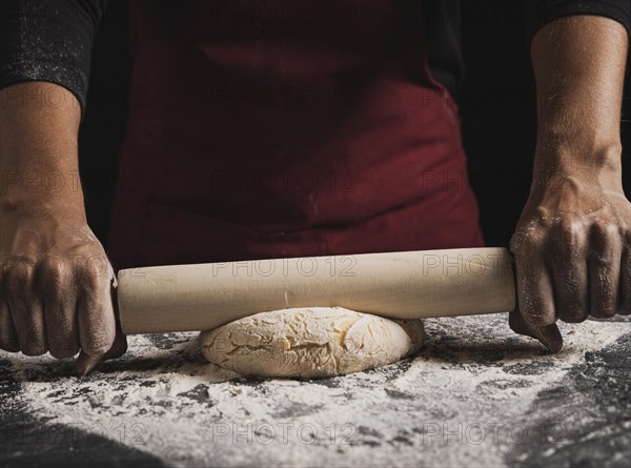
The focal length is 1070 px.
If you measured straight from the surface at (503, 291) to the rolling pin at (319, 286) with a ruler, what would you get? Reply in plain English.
The 3D distance between the surface at (503, 291) and the rolling pin at (319, 286) comes to 12.5 cm.

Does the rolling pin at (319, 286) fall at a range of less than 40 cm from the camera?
No

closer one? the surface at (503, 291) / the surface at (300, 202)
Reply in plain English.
Of the two, the surface at (503, 291) and the surface at (300, 202), the one nearest the camera is the surface at (503, 291).

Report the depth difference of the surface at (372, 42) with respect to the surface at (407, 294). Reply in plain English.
Seen from the camera, the surface at (372, 42) lies further off than the surface at (407, 294) by about 15.0 cm.

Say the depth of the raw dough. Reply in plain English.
From the lens, the raw dough is about 70.0 cm away.

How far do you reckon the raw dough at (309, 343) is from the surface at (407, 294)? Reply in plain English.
Taking depth into account, the raw dough at (309, 343) and the surface at (407, 294) are 7.9 cm apart.

